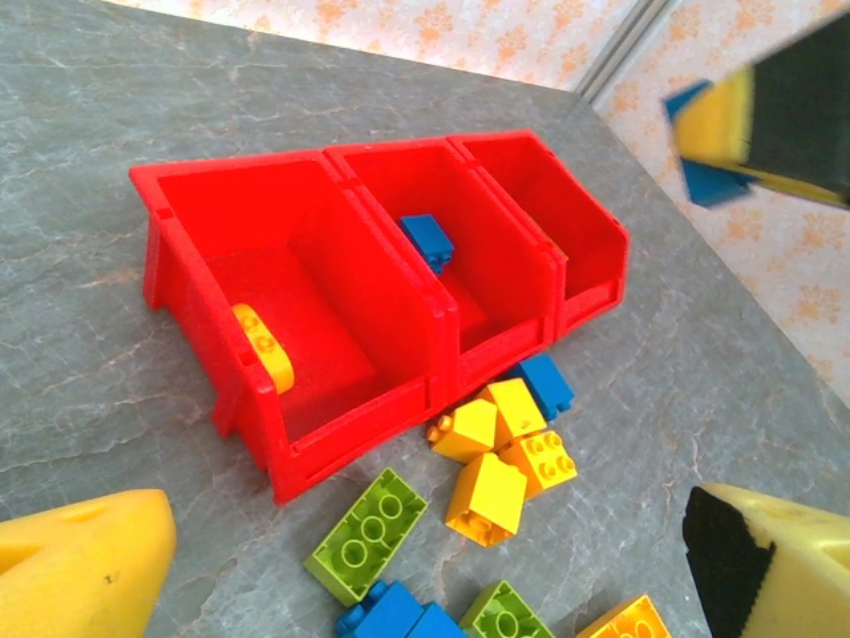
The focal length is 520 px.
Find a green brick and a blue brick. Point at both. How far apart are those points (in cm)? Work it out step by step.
Green brick: at (359, 548), depth: about 26.1 cm
Blue brick: at (423, 231), depth: about 40.7 cm
Difference across the image: about 18.6 cm
Depth difference = 40.7 - 26.1 = 14.6 cm
Distance = sqrt(difference across the image^2 + depth difference^2) = sqrt(18.6^2 + 14.6^2) = 23.6 cm
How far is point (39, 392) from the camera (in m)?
0.257
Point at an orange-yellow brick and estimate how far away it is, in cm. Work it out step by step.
Location: (541, 457)
Edge pixels: (525, 438), (550, 486)
Span in pixels = sqrt((550 - 525)^2 + (486 - 438)^2) = 54 px
Real span: about 3.2 cm
Distance = focal length * real span / span in pixels = 520 * 3.2 / 54 = 30.8 cm
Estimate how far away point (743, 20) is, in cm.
70.3
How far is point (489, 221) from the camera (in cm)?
40.1
